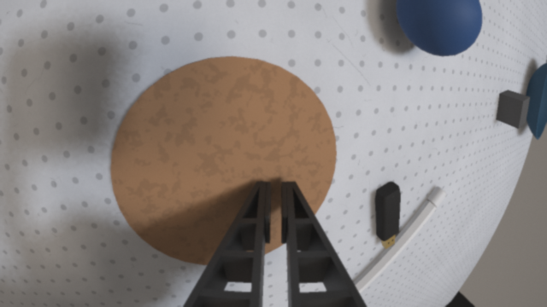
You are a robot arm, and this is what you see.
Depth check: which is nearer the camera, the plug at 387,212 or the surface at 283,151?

The surface at 283,151

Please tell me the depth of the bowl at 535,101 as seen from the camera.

17.0 cm

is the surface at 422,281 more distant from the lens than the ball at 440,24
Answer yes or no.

Yes

